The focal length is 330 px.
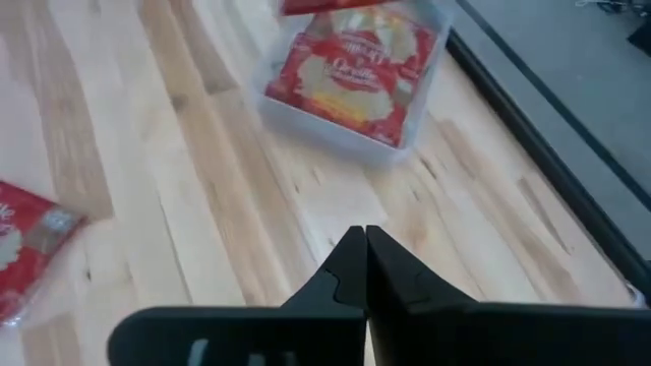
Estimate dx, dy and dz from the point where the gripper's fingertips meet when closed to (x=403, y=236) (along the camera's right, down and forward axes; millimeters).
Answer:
(71, 37, 258)

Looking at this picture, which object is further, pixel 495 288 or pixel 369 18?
pixel 369 18

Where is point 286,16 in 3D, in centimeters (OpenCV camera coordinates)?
(-6.4, -25.4, 49.5)

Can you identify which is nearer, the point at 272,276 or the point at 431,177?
the point at 272,276

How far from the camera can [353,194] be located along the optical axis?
1.249 feet

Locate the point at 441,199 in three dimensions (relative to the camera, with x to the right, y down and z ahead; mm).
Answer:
(134, 16, 394)

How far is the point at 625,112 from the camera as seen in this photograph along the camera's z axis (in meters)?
1.76

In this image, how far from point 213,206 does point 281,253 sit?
8.9cm

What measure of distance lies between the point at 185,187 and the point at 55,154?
144 mm

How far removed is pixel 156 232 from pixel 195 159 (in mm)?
90

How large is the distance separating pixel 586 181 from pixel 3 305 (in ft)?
6.35

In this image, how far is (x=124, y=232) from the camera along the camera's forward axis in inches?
12.82

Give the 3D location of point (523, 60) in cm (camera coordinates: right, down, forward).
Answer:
(109.5, -71.0, 185.4)

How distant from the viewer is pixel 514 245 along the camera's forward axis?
1.251 feet

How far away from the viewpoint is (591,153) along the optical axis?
1.61 m

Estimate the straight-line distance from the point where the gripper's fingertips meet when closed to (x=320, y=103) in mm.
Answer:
254

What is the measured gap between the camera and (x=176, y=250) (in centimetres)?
32.5

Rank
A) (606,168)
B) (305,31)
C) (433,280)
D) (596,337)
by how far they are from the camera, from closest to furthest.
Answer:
(596,337), (433,280), (305,31), (606,168)

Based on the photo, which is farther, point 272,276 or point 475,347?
point 272,276

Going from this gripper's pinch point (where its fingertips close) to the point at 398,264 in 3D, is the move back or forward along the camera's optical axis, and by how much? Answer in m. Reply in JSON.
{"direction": "back", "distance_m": 0.032}

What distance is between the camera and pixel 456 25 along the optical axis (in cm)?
191.1

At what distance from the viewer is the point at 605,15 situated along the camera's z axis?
214.8cm

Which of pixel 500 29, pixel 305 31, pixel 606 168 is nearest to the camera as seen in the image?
pixel 305 31

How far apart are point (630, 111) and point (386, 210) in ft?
7.01

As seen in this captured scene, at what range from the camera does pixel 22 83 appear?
1.263 ft

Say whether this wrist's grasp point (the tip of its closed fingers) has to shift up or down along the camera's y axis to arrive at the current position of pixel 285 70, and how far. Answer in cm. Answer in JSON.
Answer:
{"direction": "up", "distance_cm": 13.8}

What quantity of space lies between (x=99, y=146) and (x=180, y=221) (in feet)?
0.43
